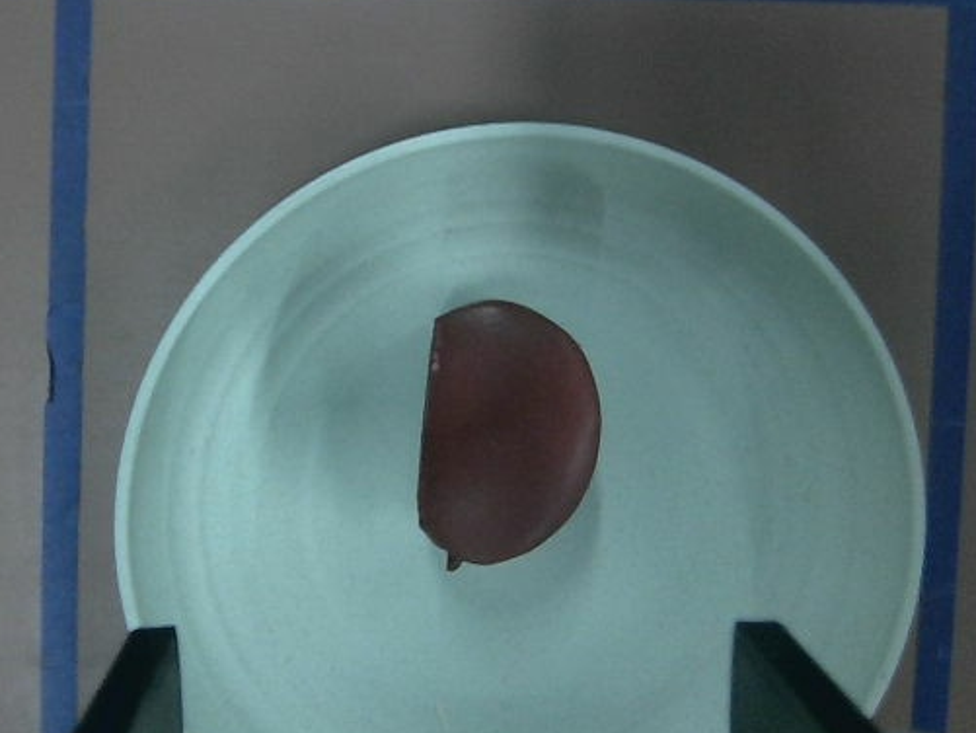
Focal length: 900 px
The forward offset of the pale green plate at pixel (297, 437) from the gripper's fingertips along the approach axis is three inches.
Projected onto the approach axis, the distance from the fingertips to the dark reddish-brown bun comes to two inches.
In this image, the dark reddish-brown bun sits on the gripper's right.
